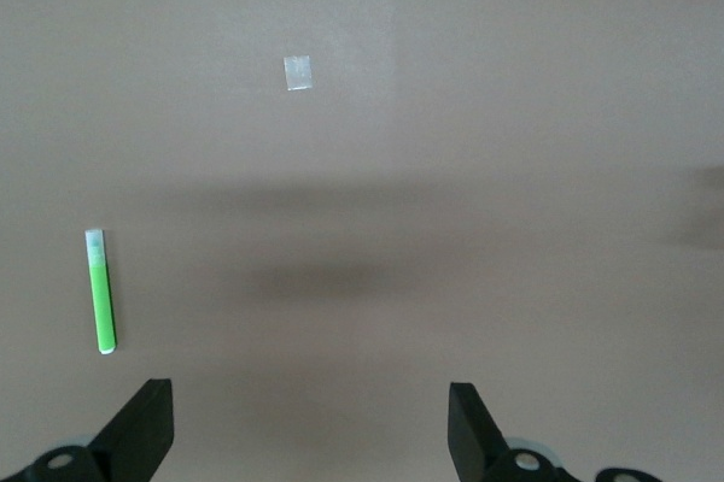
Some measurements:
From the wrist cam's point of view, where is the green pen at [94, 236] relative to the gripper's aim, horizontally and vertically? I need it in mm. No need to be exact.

237 mm left and 14 mm up should do it.

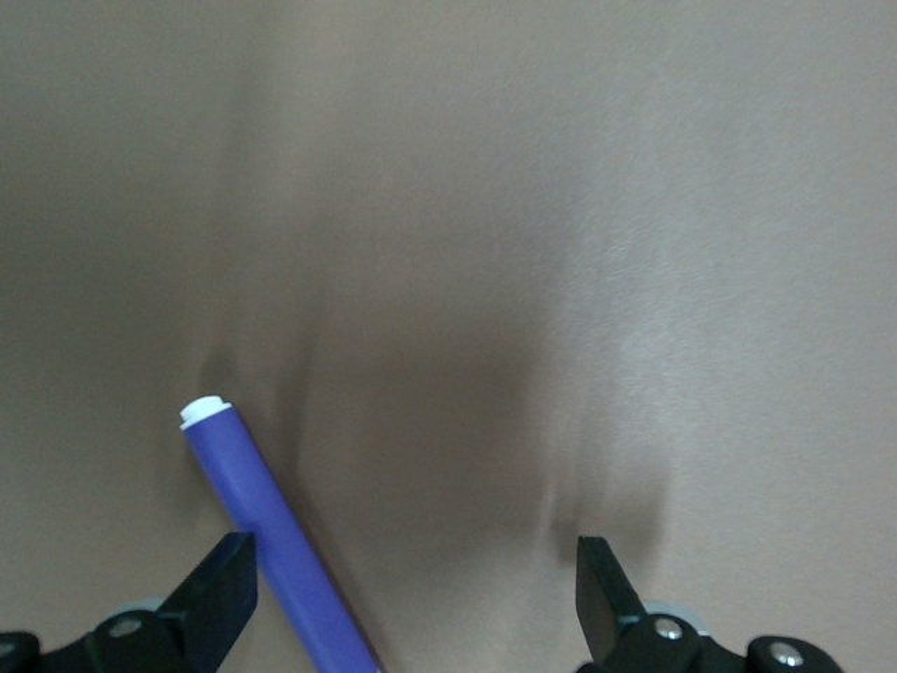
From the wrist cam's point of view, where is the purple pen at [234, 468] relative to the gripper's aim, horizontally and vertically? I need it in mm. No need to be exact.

52 mm left and 27 mm up should do it.

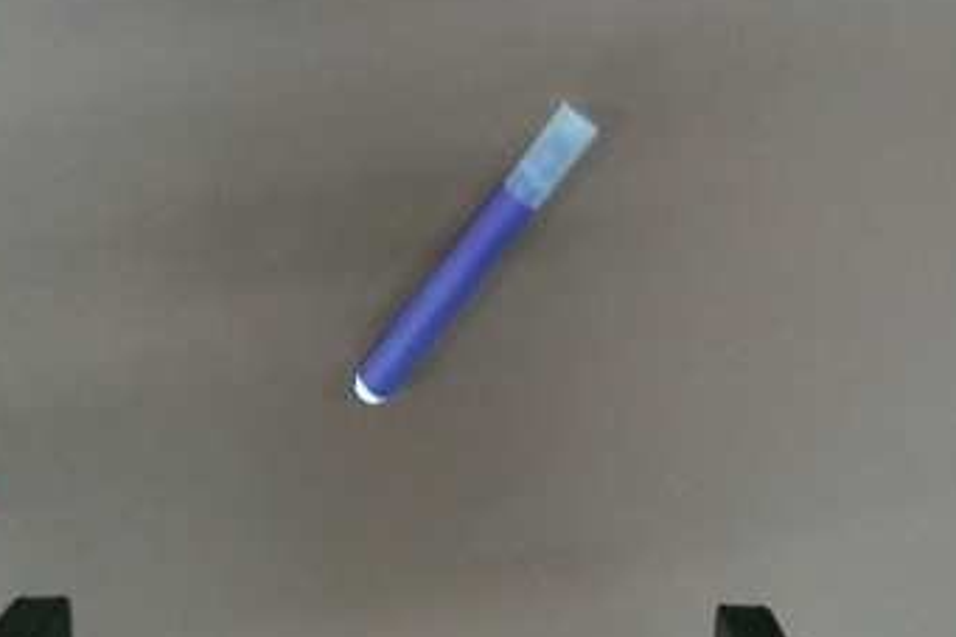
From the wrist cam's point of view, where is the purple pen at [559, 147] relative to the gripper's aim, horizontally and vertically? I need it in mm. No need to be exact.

42 mm right and 67 mm up should do it.

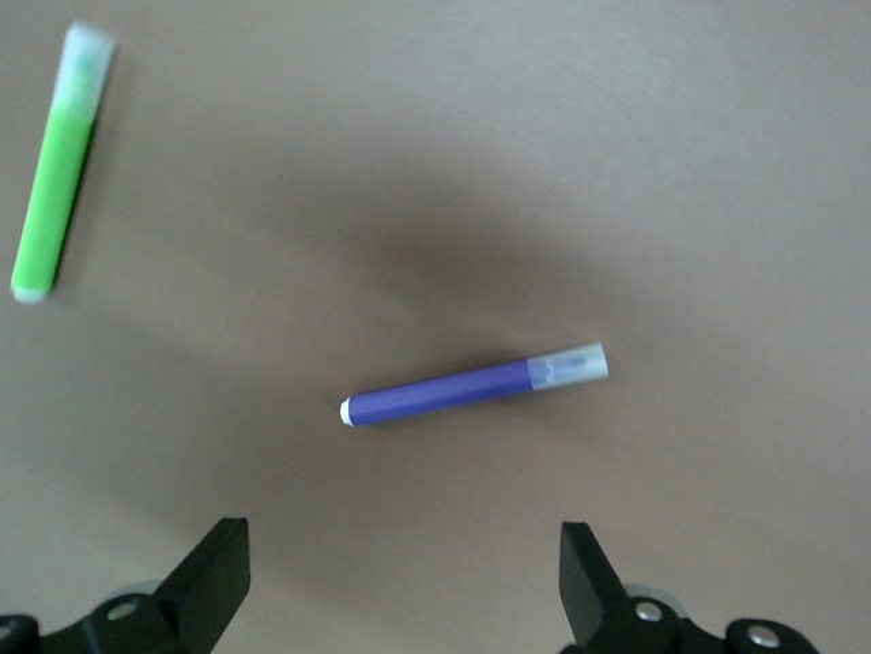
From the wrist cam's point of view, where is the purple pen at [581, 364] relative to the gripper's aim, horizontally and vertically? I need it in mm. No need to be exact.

77 mm right and 40 mm up should do it.

